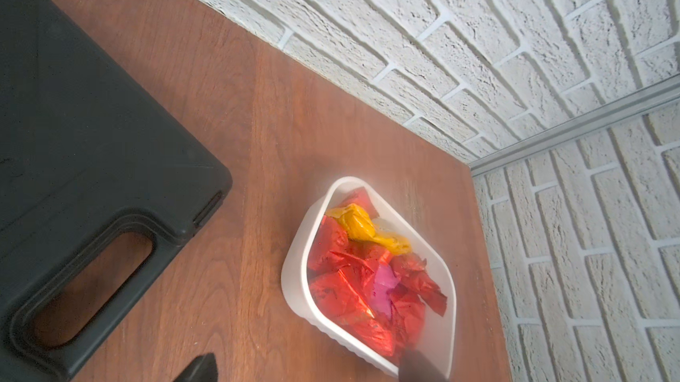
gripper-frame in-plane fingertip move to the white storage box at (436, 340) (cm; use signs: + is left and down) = -16.7, 21.4
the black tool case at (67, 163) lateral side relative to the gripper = left
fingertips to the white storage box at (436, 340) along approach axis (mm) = 179
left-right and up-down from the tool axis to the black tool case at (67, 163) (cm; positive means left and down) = 15.1, -3.7
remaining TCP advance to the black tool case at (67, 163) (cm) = 9.9
